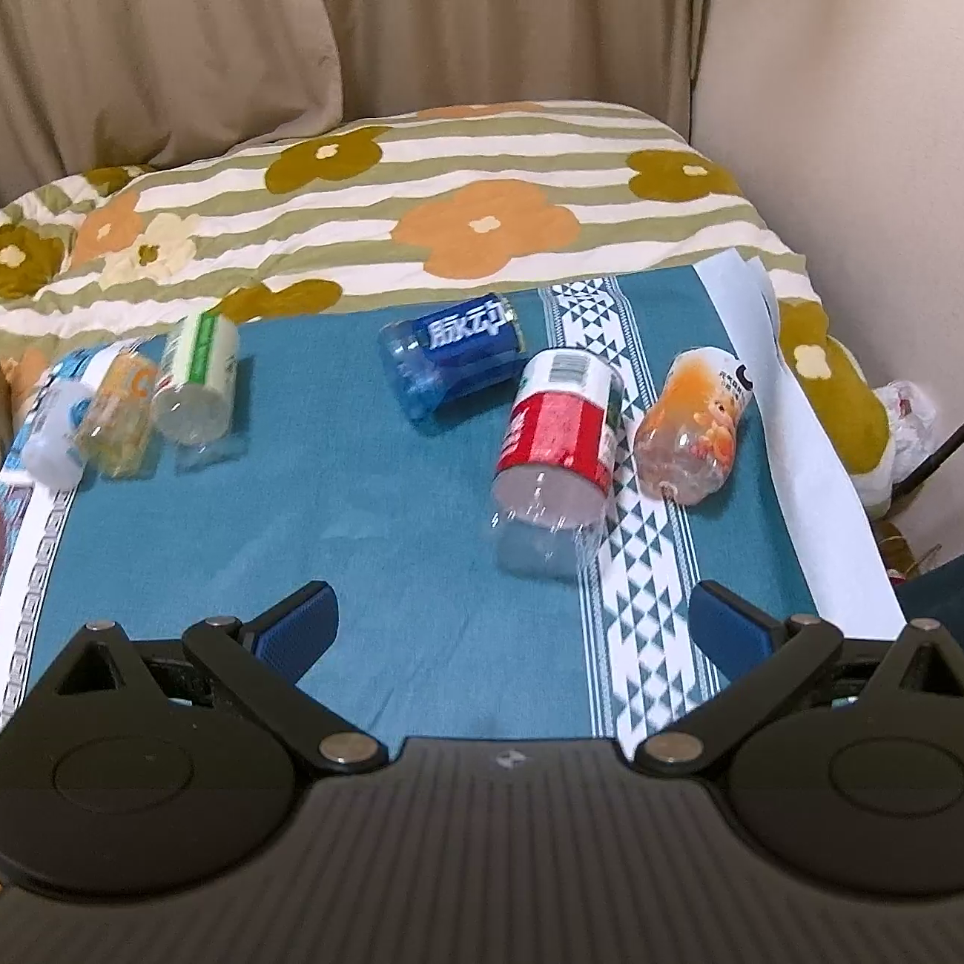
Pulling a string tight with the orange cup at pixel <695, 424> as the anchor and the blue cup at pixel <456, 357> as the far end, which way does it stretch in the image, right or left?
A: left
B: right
A
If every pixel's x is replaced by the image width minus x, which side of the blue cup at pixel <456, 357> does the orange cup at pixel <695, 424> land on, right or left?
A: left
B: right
A
